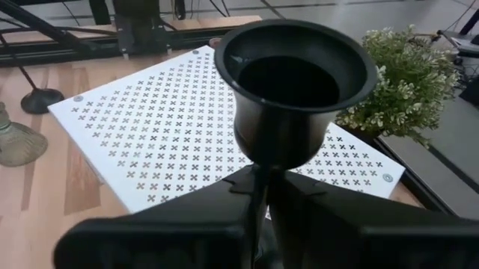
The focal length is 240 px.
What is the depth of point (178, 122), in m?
0.268
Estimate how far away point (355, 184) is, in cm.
23.7
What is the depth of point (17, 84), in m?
0.498
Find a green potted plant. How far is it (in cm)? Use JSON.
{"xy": [415, 71], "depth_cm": 33.1}
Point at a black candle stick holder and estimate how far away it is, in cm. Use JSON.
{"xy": [293, 83], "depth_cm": 8.8}
